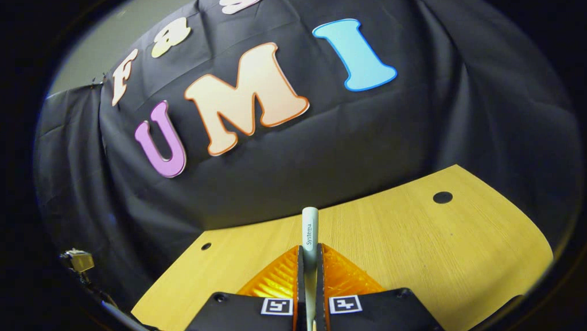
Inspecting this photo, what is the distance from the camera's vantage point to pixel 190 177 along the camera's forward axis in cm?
62.8

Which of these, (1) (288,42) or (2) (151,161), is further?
(2) (151,161)

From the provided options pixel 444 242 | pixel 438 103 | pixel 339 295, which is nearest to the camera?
pixel 339 295

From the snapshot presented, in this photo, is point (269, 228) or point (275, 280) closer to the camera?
point (275, 280)

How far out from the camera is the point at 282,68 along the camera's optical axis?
50.1 centimetres

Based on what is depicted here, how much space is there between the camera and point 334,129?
0.530 meters

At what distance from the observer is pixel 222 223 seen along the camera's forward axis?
71.1cm

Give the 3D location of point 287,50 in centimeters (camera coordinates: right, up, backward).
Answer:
(-2.8, 41.7, -48.0)

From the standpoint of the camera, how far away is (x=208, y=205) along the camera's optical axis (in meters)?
0.672

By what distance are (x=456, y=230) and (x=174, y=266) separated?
3.213 feet

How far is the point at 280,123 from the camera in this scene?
55.2cm

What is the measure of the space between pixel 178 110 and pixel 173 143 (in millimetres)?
141

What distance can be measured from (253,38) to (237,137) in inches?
15.83

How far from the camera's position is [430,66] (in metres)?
0.401

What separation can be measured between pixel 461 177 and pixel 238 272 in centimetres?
73.0

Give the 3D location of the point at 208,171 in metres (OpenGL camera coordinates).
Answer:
(-0.319, -0.024, -0.632)

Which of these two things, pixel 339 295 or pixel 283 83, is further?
pixel 283 83

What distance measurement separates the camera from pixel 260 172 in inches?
24.10

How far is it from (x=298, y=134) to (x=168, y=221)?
0.670 m

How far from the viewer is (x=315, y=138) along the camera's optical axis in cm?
54.8

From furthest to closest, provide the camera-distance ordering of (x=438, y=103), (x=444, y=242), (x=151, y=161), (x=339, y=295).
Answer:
(x=151, y=161) → (x=438, y=103) → (x=444, y=242) → (x=339, y=295)

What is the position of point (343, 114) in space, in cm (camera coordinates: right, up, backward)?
(14.7, 17.2, -51.1)

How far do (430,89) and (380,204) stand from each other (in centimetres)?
46.2
